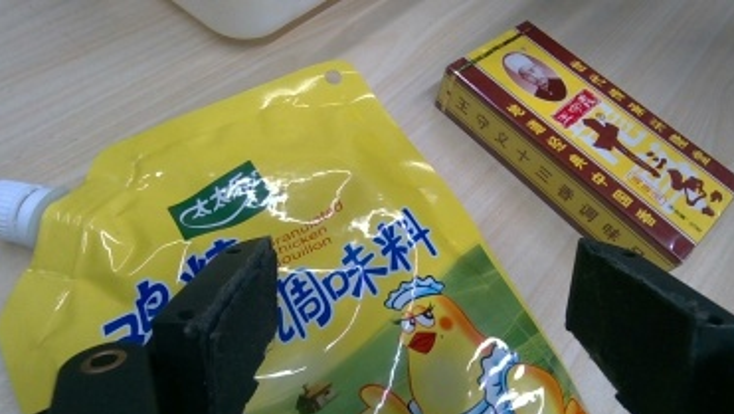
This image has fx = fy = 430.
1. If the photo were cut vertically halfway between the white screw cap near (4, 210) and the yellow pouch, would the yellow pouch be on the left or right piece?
right
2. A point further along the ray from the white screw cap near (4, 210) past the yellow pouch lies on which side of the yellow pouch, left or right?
right
